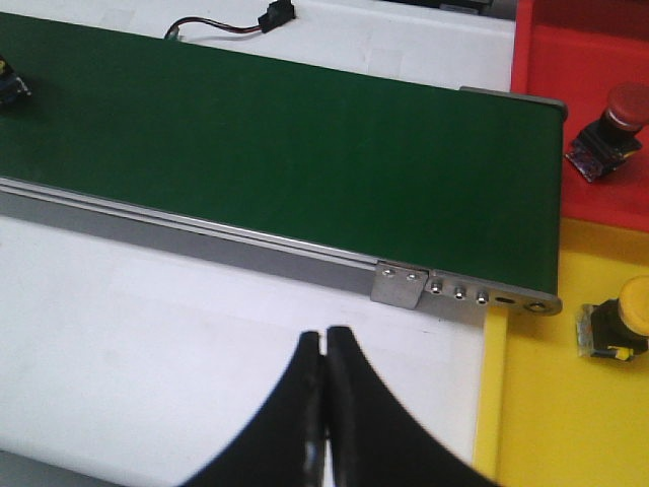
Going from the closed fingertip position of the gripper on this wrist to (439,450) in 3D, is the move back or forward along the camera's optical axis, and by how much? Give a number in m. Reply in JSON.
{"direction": "back", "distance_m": 0.049}

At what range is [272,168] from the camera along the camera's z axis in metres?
0.35

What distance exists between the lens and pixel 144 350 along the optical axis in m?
0.36

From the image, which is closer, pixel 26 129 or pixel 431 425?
pixel 431 425

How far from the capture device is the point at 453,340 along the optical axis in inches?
14.14

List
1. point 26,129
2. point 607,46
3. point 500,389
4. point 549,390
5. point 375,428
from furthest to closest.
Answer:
point 607,46
point 26,129
point 549,390
point 500,389
point 375,428

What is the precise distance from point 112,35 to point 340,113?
201 mm

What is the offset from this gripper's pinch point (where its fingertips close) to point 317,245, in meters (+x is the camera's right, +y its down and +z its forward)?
(-0.007, -0.024, 0.203)

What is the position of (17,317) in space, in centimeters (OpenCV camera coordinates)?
(-23.1, 6.3, 37.3)

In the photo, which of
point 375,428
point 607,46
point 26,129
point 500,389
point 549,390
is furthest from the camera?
point 607,46

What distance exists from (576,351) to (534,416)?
5.6 cm

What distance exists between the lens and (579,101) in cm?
45.1

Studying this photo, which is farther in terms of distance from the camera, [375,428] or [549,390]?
[549,390]

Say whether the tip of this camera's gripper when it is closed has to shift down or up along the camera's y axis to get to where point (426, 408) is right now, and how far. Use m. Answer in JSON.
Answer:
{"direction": "down", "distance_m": 0.087}

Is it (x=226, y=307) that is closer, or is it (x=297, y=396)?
(x=297, y=396)

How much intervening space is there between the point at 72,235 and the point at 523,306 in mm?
344

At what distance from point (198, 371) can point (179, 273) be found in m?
0.08

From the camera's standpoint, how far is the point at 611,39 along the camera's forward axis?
48.5 cm

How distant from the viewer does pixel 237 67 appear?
1.272 ft

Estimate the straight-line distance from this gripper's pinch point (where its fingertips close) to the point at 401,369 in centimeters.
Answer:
24.8

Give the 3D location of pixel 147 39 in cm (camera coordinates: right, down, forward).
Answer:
(-14.5, -15.6, 40.3)

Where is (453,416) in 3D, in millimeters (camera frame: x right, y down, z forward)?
(85, 123, 335)

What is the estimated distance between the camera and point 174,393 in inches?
13.72

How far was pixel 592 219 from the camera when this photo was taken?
36.3 centimetres

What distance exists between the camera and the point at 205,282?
0.39 metres

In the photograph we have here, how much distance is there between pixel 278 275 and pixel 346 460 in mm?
319

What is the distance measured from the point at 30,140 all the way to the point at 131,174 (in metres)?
0.08
